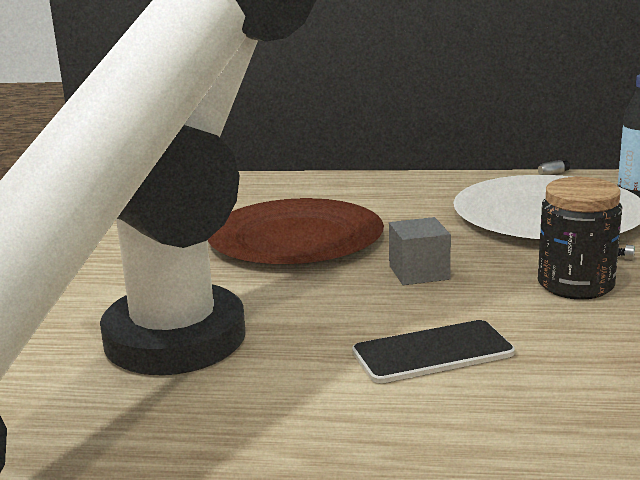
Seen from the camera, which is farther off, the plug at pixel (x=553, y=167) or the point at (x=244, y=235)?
plug at pixel (x=553, y=167)
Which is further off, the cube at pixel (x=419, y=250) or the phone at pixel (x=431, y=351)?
cube
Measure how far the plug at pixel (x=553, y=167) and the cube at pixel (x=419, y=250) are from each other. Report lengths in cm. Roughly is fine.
43
